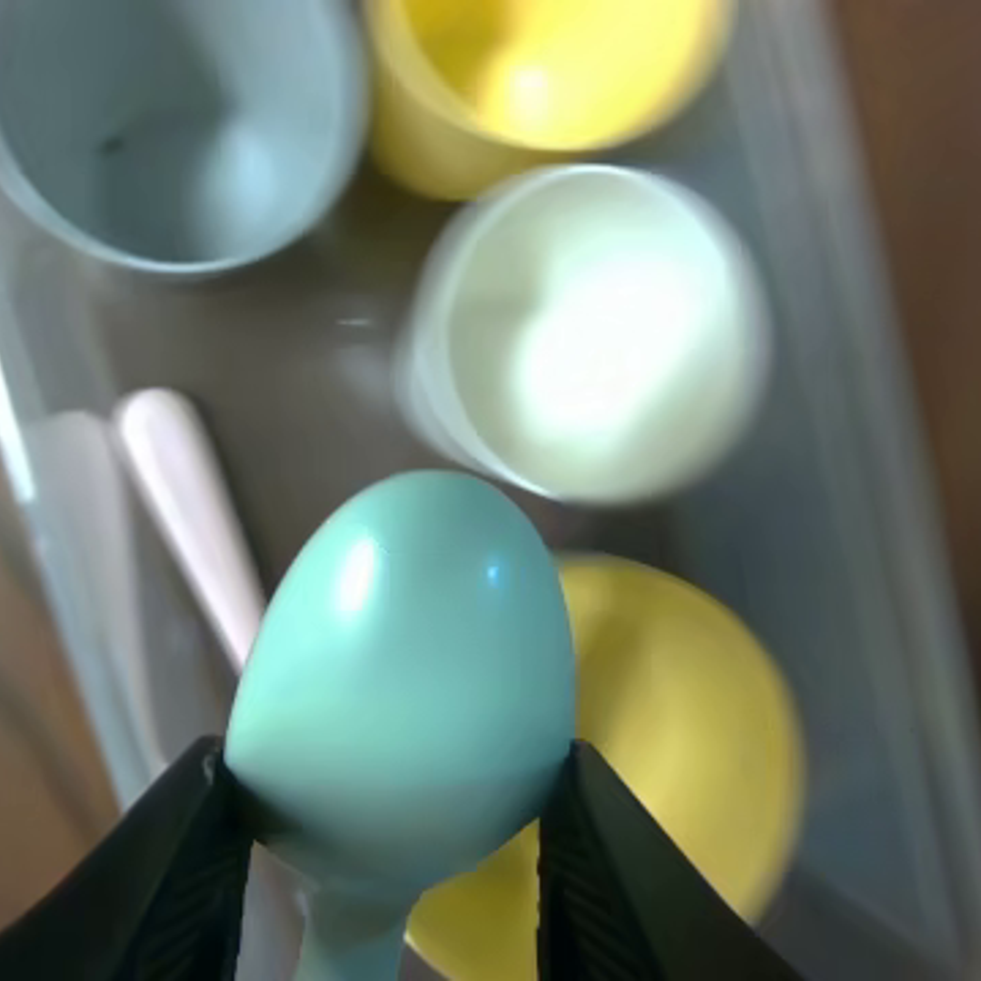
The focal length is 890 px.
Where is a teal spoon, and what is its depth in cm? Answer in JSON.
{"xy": [404, 707], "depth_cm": 8.0}
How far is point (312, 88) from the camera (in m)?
0.194
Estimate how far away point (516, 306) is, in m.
0.197
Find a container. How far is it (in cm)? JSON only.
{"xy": [805, 535], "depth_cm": 30.9}
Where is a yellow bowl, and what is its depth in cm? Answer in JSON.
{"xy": [519, 83], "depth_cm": 23.0}
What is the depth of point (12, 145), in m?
0.174
